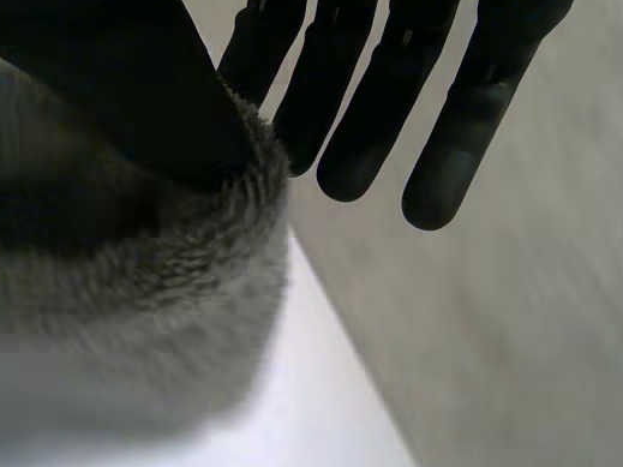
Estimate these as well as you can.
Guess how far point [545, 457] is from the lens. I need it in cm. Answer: 60.4 cm
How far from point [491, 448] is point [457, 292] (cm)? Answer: 20.1 cm
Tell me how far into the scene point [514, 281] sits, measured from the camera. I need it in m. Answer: 0.604 m
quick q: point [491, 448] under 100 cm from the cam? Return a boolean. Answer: true
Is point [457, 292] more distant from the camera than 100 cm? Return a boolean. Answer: false
